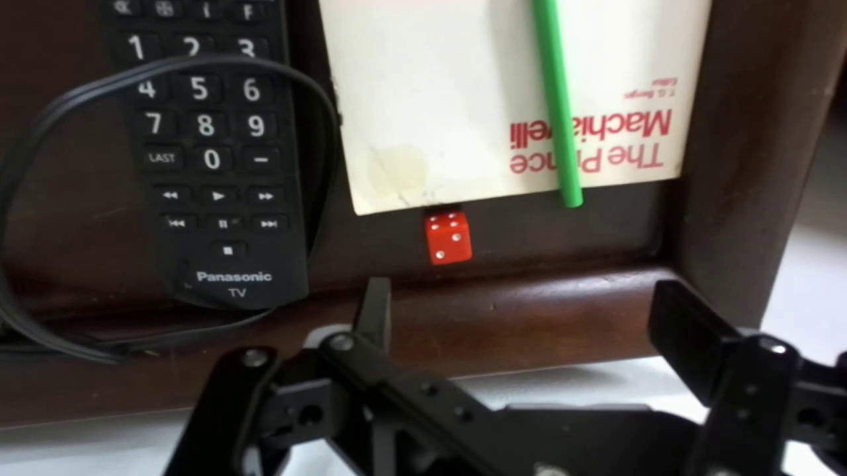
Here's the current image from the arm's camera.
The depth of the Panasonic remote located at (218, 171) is 15.3 centimetres.
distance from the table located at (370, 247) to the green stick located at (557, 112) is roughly 8.7 centimetres
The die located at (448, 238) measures 1.7 centimetres across.
